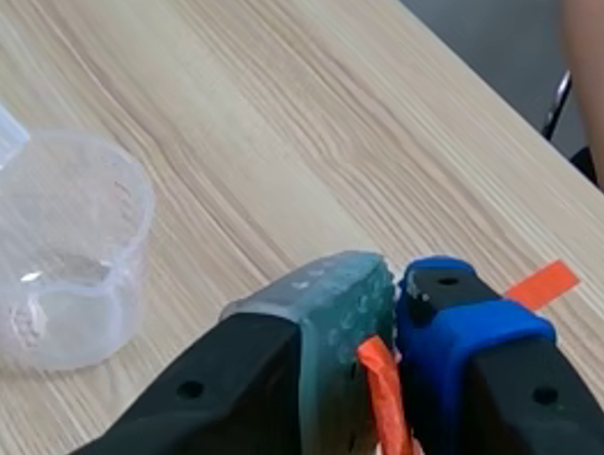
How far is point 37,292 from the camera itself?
1.305ft

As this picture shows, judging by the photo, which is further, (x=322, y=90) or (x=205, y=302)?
(x=322, y=90)

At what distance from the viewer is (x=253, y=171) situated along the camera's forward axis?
21.93 inches

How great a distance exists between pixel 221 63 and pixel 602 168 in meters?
0.312

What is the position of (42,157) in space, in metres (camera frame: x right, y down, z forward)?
(-0.118, -0.032, 0.453)

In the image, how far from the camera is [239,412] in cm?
9.0

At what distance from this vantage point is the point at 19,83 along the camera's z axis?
58.9 cm

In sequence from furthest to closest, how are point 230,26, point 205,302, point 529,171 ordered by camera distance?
point 230,26 → point 529,171 → point 205,302

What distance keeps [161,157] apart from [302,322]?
0.465 m

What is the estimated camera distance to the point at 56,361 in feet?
1.495

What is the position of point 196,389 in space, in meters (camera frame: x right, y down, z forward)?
(-0.010, 0.016, 0.093)

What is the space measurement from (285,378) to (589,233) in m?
0.476

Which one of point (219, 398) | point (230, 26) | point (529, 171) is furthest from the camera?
point (230, 26)

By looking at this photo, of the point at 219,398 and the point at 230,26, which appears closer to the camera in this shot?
the point at 219,398

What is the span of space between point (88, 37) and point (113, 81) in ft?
0.140

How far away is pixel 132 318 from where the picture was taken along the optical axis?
46.0 centimetres

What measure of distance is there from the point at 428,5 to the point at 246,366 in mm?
951

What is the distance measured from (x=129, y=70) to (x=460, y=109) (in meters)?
0.212

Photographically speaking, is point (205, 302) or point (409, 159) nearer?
point (205, 302)

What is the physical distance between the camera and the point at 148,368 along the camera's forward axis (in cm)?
47.2

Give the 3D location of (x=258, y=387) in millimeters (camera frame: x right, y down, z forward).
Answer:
(-4, 16, 94)

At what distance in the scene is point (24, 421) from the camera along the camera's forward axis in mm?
452

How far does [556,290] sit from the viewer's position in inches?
20.18
